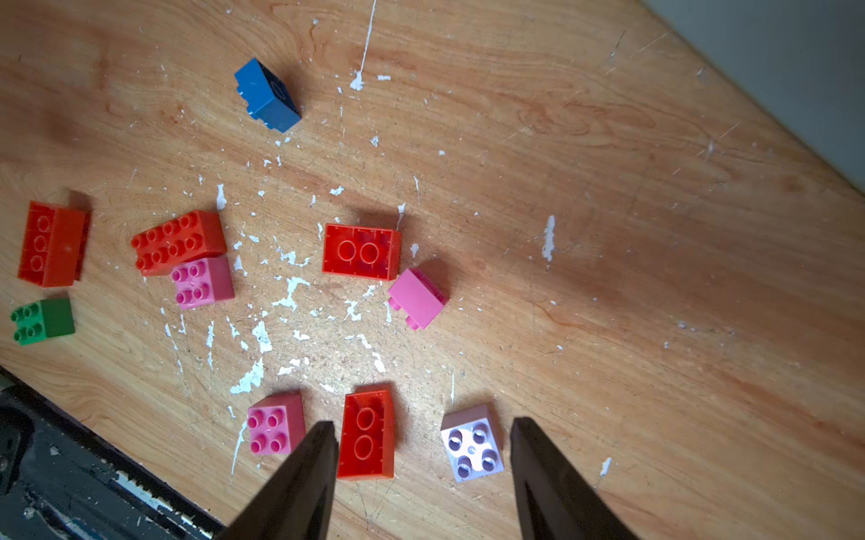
<question>Width across the lilac brick @ [472, 441], please.</question>
<answer>Just about 3.2 cm.</answer>
<question>Work out how far the small red brick @ [367, 434] is from the camera's viewpoint.</question>
<answer>20.4 cm or so.</answer>
<question>I want to know how far the lilac brick @ [472, 441] is from the camera.</question>
<answer>I'd estimate 18.9 cm.</answer>
